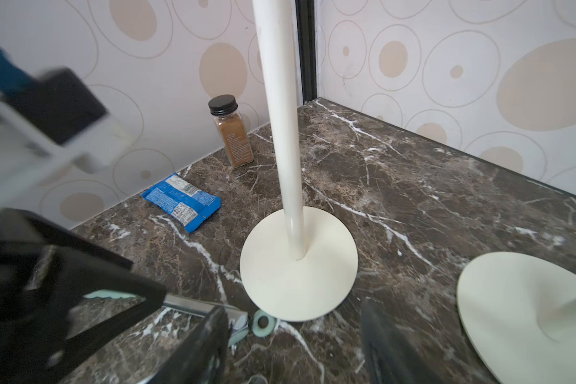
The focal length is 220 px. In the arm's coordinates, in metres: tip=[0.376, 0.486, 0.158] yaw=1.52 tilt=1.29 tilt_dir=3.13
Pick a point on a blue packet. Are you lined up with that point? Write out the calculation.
Blue packet: at (184, 202)
Where the gripper would land if it went straight down: (311, 377)
Gap right in the image ≈ -0.183 m
Gap up in the image ≈ 0.193 m
Image right, in the arm's axes = (cos(yaw), sin(yaw)) = (cos(1.52), sin(1.52)) = (0.051, 0.999)
Image up, in the arm's axes = (-sin(yaw), cos(yaw)) = (-0.999, 0.051)
Move = gap right × image right + gap up × image up = -0.183 × (0.051, 0.999) + 0.193 × (-0.999, 0.051) = (-0.202, -0.173) m
New position = tip + move = (0.376, 0.486) + (-0.202, -0.173) = (0.174, 0.313) m
Distance to move = √((-0.202)² + (-0.173)²) = 0.266 m
Lined up (within 0.02 m)? 0.266 ≥ 0.02, so no
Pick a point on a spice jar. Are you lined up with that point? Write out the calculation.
Spice jar: at (223, 105)
Where the gripper would land if it went straight down: (311, 377)
Gap right in the image ≈ -0.112 m
Gap up in the image ≈ 0.281 m
Image right, in the arm's axes = (cos(yaw), sin(yaw)) = (cos(1.52), sin(1.52)) = (0.051, 0.999)
Image up, in the arm's axes = (-sin(yaw), cos(yaw)) = (-0.999, 0.051)
Move = gap right × image right + gap up × image up = -0.112 × (0.051, 0.999) + 0.281 × (-0.999, 0.051) = (-0.286, -0.098) m
New position = tip + move = (0.376, 0.486) + (-0.286, -0.098) = (0.090, 0.388) m
Distance to move = √((-0.286)² + (-0.098)²) = 0.302 m
Lined up (within 0.02 m)? 0.302 ≥ 0.02, so no
